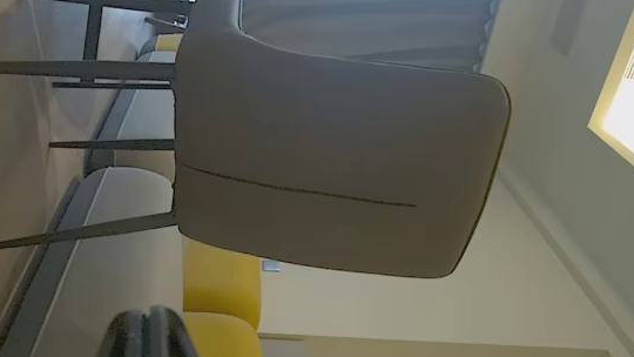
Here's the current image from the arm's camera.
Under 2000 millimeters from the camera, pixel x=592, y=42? No
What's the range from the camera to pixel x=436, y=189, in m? About 1.019 meters
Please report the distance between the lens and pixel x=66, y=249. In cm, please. About 136.4 centimeters
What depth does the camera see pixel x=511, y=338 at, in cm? About 282.1 centimeters
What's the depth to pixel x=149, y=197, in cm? About 169.4 centimeters
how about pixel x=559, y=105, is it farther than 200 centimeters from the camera Yes
